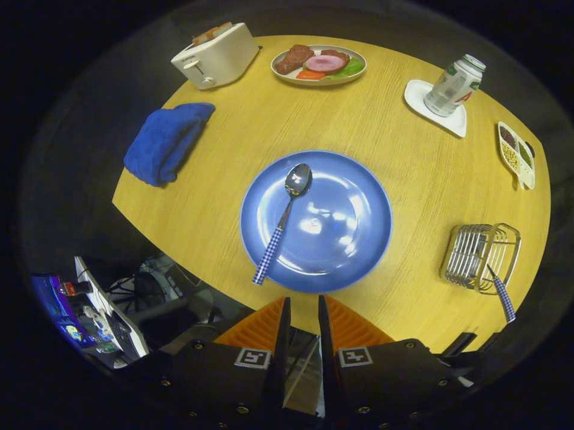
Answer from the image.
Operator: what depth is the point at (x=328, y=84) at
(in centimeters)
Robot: 28.5 centimeters.
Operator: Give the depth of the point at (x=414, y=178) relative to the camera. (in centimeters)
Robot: 24.6 centimeters.
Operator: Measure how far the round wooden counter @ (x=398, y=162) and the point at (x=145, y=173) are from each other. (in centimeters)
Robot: 44.2 centimeters.
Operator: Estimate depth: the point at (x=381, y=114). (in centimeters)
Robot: 27.0 centimeters.
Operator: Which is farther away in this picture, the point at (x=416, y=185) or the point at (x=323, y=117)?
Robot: The point at (x=323, y=117).
